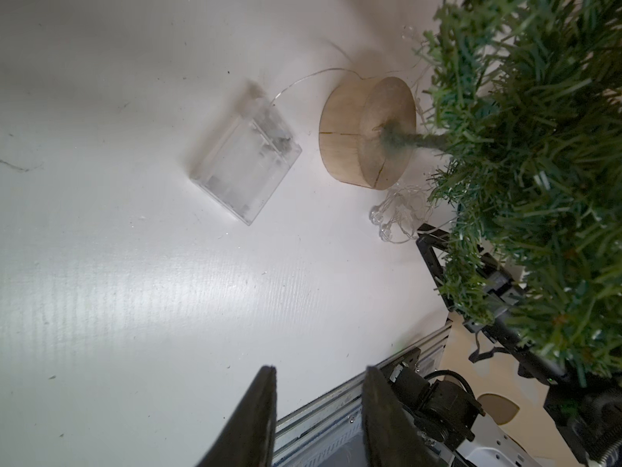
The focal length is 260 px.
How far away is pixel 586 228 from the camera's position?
0.117m

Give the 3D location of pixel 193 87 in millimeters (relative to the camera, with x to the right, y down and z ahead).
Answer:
(-77, -91, 175)

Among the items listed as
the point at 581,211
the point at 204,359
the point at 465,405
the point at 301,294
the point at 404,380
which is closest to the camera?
the point at 581,211

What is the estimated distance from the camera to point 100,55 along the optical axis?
14.4cm

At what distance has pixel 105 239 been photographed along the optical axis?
0.549 feet

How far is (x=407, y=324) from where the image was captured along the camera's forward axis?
0.520 meters

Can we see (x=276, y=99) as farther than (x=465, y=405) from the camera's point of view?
No

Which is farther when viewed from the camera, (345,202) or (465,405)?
(465,405)

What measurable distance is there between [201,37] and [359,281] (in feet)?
0.984

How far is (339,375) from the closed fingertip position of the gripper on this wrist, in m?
0.343

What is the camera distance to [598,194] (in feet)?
0.375

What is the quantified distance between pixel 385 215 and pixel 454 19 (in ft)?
0.933

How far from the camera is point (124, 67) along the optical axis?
0.151m

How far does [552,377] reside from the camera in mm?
271

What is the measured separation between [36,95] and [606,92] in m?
0.288

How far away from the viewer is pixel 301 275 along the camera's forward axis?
0.941 ft

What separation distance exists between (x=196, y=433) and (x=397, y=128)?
333 millimetres

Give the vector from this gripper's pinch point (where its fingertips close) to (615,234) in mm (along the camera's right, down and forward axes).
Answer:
(129, -50, 13)

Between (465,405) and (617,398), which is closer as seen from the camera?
(617,398)

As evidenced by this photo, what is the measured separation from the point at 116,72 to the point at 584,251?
0.257 metres

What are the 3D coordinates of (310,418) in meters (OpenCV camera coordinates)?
(0.000, 0.248, 0.373)

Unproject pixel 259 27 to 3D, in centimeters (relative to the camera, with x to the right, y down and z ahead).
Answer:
(-3.7, -14.1, 19.1)

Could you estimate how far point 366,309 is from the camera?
398 mm

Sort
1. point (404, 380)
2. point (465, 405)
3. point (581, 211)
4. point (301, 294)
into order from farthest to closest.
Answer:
1. point (404, 380)
2. point (465, 405)
3. point (301, 294)
4. point (581, 211)

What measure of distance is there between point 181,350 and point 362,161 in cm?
21.3

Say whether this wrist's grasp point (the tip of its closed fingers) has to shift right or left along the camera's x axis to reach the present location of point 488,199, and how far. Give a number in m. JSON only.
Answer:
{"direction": "right", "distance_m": 0.111}

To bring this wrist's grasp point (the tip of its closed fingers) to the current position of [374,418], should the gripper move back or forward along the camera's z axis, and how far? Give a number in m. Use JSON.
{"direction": "back", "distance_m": 0.023}
